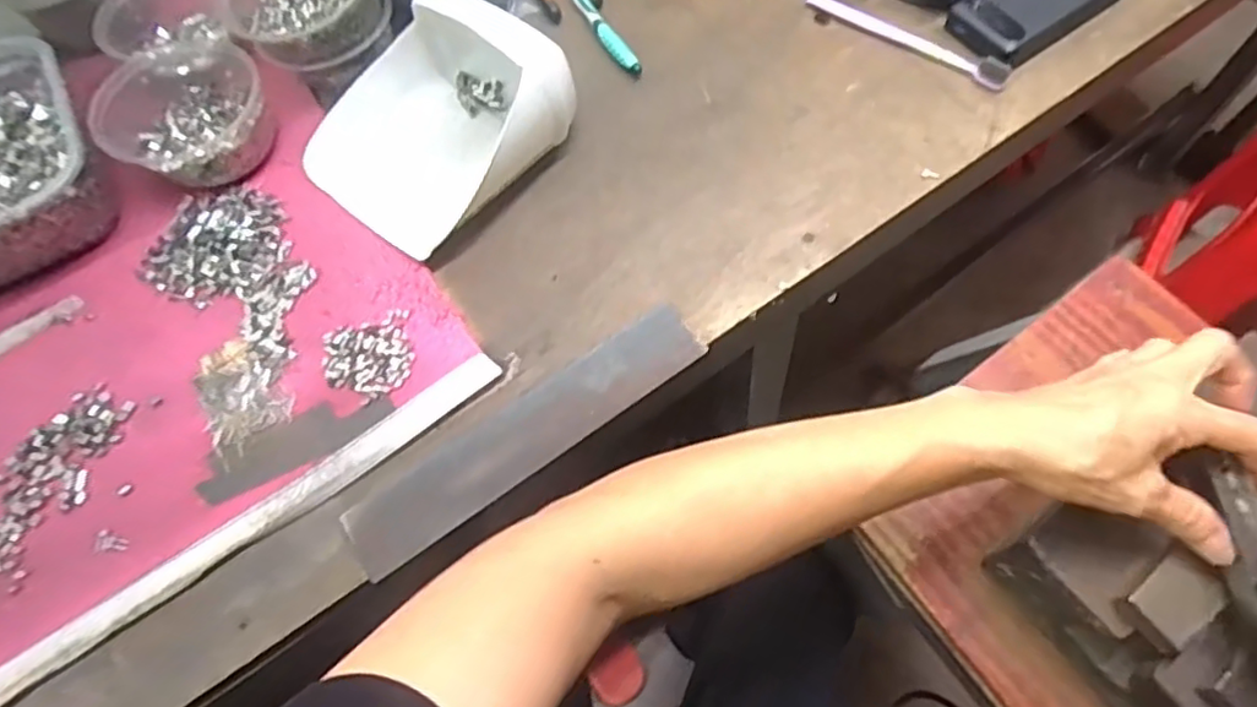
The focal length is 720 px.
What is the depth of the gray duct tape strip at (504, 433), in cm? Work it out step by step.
Endpoints: (354, 551), (686, 325)
True size: about 26.3 cm
Apparent size = sqrt((686 - 354)^2 + (551 - 325)^2) = 402 px
Depth = focal length * true size / apparent size = 720 * 26.3 / 402 = 47.1 cm
